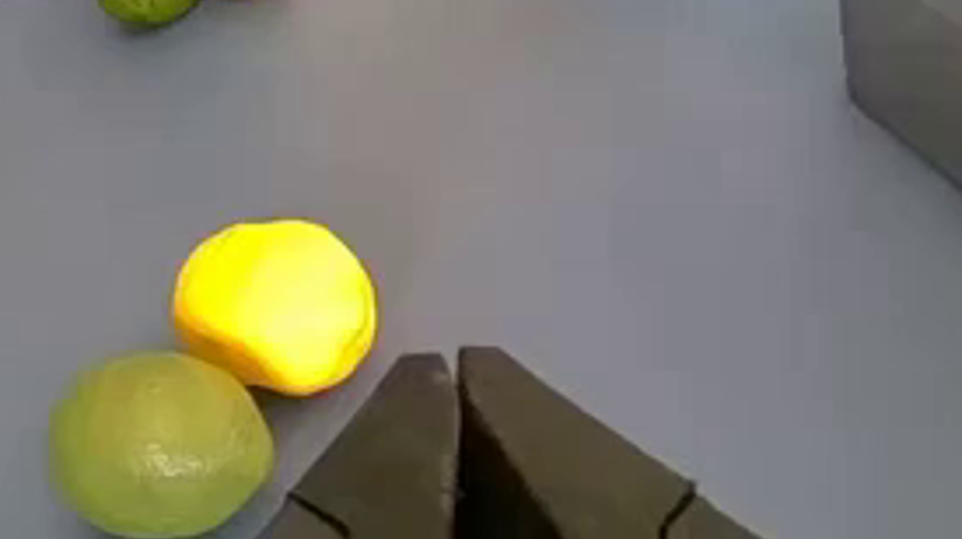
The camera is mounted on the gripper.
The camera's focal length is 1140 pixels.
Prompt: Looking at the green lime at 162,446, how wide is it?
Response: 5.6 cm

Prompt: Hey, how wide's the lemon at 271,288?
Response: 5.7 cm

Prompt: What's the spatial distance between the lemon at 271,288 and the green lime at 162,446?
Response: 5.6 cm

